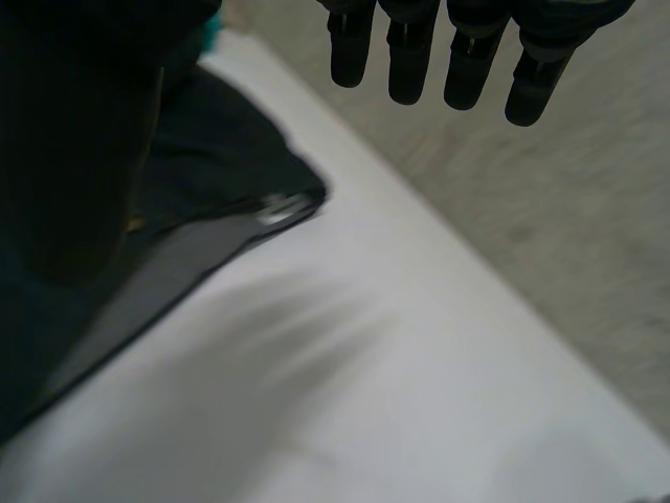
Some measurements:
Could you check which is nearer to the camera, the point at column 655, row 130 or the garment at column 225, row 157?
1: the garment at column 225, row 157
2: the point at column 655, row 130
1
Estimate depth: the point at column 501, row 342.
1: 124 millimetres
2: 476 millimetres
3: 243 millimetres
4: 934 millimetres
2
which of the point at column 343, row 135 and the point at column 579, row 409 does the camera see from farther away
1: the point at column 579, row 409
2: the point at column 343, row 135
2
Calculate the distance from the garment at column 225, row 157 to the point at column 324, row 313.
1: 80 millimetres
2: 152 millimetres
2
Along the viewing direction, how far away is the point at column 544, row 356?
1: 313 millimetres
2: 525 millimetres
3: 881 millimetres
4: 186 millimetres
2
